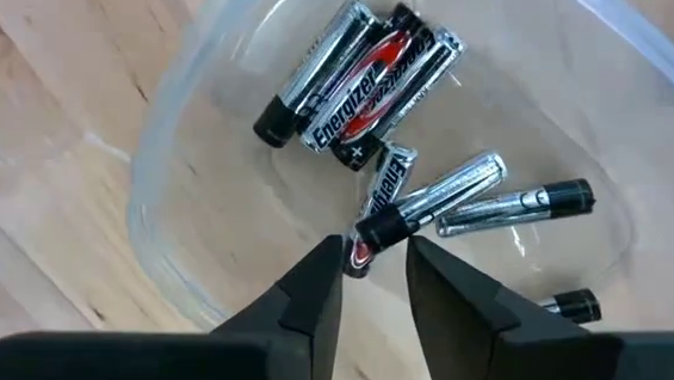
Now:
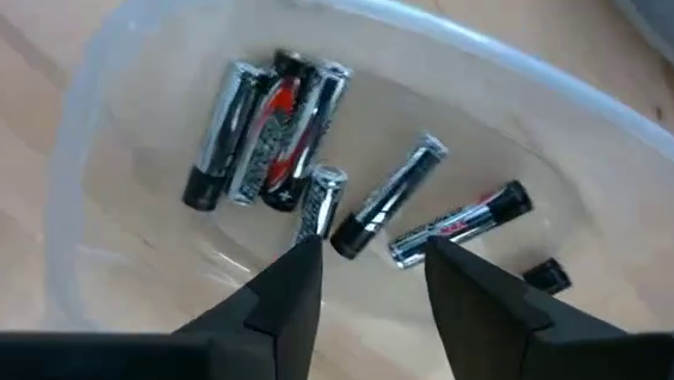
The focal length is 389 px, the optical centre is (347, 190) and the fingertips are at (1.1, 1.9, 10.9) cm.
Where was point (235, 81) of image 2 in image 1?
[348, 20]
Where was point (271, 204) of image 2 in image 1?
[339, 157]
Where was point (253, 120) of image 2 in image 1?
[352, 66]
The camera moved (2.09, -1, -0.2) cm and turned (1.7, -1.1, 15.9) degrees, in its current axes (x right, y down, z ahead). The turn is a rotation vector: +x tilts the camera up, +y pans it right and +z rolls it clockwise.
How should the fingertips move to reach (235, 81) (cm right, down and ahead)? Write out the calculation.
In image 1: (348, 20)
Lens distortion: small
Corrected for the turn = (348, 20) rotated by (-1.7, 1.1, -15.9) degrees = (311, 39)
Disparity in x = 311 - 235 = 76 px
Pixels from centre = 311 - 347 = -36 px
Depth = (focal length * move right - pixels from centre * move ahead) / disparity = (389 * 2.09 - (-36) * (-0.2)) / 76 = (813.01 - 7.2) / 76 = 805.81 / 76 = 10.6 cm
Right of the camera = (x - centre x) * depth / focal length = (235 - 347) * 10.6 / 389 = -3.1 cm
Down from the camera = (y - centre y) * depth / focal length = (81 - 190) * 10.6 / 389 = -3.0 cm
Offset = (right, down, depth) - fingertips = (-3.1, -3.0, 10.6) - (1.1, 1.9, 10.9) = (-4.2, -4.9, -0.3) cm
Would closing now pinch that exact spot? no
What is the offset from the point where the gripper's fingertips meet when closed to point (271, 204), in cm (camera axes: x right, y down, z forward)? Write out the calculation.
In image 1: (339, 157)
Lens distortion: small
Corrected for the turn = (339, 157) rotated by (-1.7, 1.1, -15.9) degrees = (339, 171)
Disparity in x = 339 - 271 = 68 px
Pixels from centre = 339 - 347 = -8 px
Depth = (focal length * move right - pixels from centre * move ahead) / disparity = (389 * 2.09 - (-8) * (-0.2)) / 68 = (813.01 - 1.6) / 68 = 811.41 / 68 = 11.9 cm
Right of the camera = (x - centre x) * depth / focal length = (271 - 347) * 11.9 / 389 = -2.3 cm
Down from the camera = (y - centre y) * depth / focal length = (204 - 190) * 11.9 / 389 = 0.4 cm
Offset = (right, down, depth) - fingertips = (-2.3, 0.4, 11.9) - (1.1, 1.9, 10.9) = (-3.4, -1.5, 1.0) cm
Would closing now pinch that exact spot? maybe
